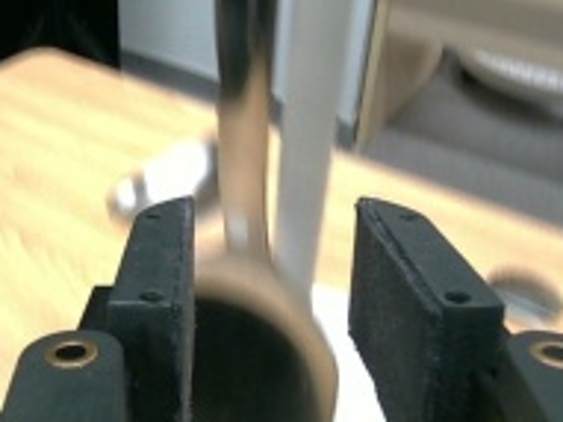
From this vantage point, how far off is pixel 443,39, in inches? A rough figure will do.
Approx. 58 in.
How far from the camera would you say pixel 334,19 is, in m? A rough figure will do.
Approx. 0.20 m.
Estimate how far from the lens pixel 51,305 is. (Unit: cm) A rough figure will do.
Approx. 40 cm.
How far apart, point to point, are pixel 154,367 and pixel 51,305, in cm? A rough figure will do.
Approx. 35 cm.
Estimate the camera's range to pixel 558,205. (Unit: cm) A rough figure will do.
Approx. 153 cm.
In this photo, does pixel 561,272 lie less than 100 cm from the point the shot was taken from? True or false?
True.
